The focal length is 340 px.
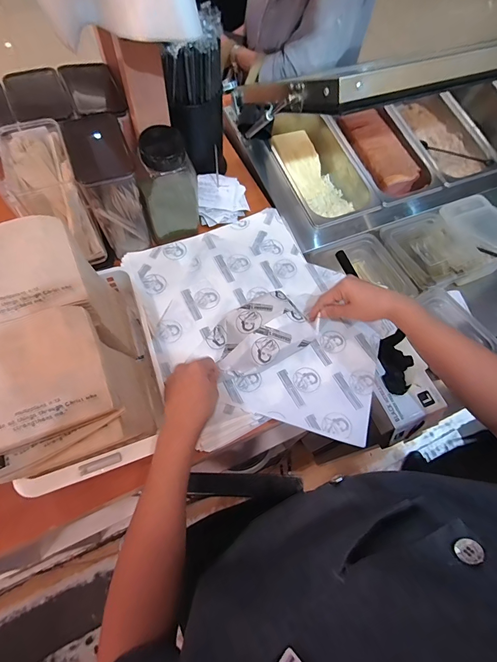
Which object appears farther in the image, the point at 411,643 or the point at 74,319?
the point at 74,319

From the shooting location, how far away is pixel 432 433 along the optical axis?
4.488ft

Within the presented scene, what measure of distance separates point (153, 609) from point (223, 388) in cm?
26.7

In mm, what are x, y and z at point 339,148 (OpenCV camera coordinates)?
(206, -416, 773)

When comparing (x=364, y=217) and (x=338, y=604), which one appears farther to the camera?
(x=364, y=217)

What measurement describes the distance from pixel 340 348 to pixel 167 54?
1.693 ft

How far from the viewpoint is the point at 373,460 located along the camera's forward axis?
132.1 centimetres

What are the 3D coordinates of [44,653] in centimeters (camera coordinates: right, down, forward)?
(-59.9, 95.0, 99.7)

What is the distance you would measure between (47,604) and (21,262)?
1186mm

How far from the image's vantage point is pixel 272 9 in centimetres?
82.8

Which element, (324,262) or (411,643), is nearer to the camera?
(411,643)

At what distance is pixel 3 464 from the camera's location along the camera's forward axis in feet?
1.105

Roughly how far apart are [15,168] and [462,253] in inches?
32.02

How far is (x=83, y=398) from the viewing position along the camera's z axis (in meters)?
0.330

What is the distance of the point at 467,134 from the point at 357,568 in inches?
39.39

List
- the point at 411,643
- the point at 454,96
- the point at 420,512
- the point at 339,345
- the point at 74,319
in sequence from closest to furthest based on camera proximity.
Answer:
the point at 411,643 < the point at 420,512 < the point at 74,319 < the point at 339,345 < the point at 454,96

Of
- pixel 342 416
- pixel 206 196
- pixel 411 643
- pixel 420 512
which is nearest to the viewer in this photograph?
pixel 411 643

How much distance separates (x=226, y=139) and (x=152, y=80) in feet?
1.113

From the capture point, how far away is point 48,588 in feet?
3.455

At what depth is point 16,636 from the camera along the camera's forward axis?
1.001 meters

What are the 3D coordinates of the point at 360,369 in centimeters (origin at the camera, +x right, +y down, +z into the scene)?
(17.4, 6.0, 52.8)

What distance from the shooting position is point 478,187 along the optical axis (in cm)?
78.3

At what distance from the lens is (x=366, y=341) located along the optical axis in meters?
0.554
